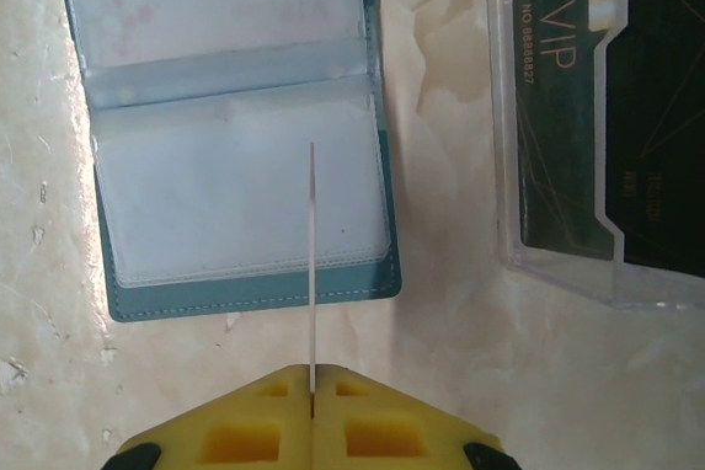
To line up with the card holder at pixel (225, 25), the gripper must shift left.
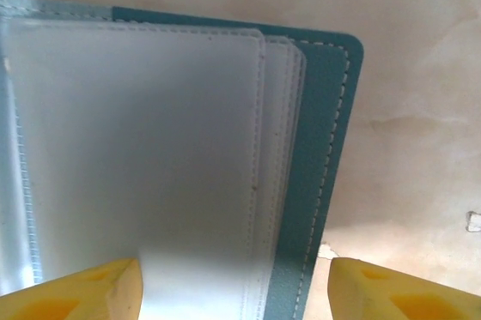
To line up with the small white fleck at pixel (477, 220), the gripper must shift right.
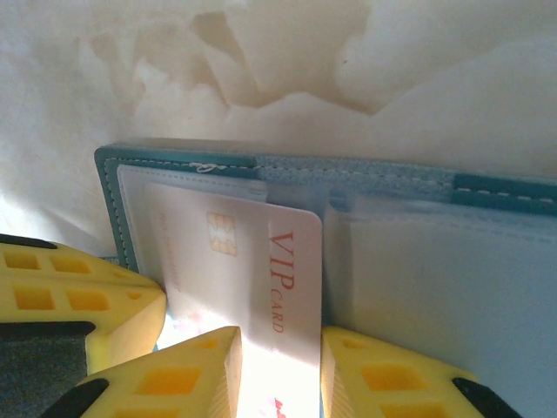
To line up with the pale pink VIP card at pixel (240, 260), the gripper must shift left.
